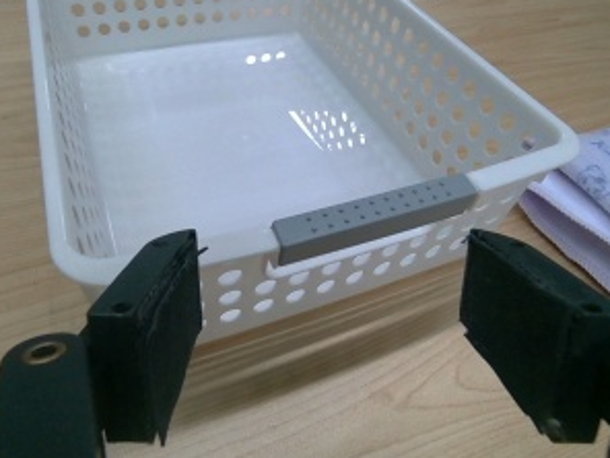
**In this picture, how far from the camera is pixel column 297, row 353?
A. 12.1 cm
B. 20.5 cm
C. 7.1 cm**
B.

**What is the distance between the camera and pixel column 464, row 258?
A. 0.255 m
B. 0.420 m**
A.

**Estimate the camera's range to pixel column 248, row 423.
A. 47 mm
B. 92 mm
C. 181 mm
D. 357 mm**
C.

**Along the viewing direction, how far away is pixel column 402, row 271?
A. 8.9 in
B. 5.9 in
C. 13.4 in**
A.

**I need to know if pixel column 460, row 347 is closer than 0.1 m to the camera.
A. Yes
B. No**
B.

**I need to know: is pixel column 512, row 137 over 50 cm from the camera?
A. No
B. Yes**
A.

